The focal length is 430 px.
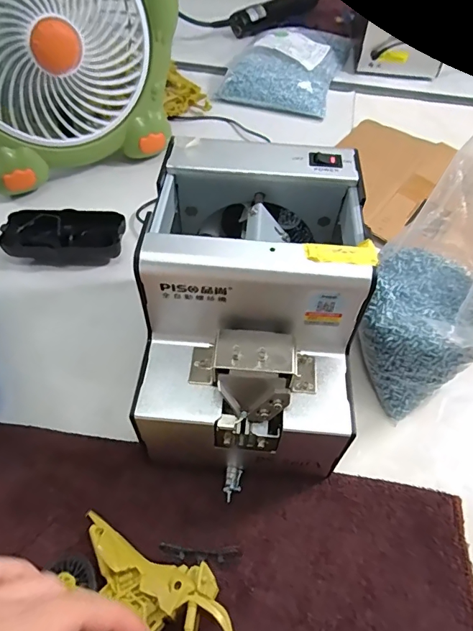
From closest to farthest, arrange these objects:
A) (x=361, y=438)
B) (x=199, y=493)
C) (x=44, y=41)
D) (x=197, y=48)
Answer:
(x=199, y=493) → (x=361, y=438) → (x=44, y=41) → (x=197, y=48)

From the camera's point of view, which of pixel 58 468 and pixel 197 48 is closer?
pixel 58 468

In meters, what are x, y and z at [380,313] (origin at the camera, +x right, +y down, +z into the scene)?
(0.109, -0.001, 0.324)

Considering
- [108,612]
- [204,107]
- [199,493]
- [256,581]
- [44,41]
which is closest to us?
[108,612]

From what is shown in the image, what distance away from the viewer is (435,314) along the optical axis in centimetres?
32.4

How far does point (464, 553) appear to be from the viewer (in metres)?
0.27

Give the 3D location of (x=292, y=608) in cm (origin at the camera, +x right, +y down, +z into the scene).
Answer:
(3.3, 17.1, 25.1)

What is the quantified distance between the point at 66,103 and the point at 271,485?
15.89 inches

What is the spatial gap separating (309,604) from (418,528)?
0.08 meters

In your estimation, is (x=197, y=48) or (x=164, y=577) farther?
(x=197, y=48)

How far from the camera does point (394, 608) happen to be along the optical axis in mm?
250

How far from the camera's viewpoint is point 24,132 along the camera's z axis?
1.400 feet

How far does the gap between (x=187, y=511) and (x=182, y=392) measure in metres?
0.09

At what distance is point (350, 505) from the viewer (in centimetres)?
28.2

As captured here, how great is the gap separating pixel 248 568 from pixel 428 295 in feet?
0.76

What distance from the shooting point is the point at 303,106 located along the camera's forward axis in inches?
22.67

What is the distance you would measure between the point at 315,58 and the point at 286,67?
0.06m

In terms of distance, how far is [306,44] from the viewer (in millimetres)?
632

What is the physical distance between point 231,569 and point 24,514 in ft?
0.45

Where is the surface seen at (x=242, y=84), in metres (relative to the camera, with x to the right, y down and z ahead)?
(0.008, -0.312, 0.581)

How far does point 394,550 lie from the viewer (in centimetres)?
26.8

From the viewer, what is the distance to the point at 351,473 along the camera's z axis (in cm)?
29.6

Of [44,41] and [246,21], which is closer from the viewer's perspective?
[44,41]
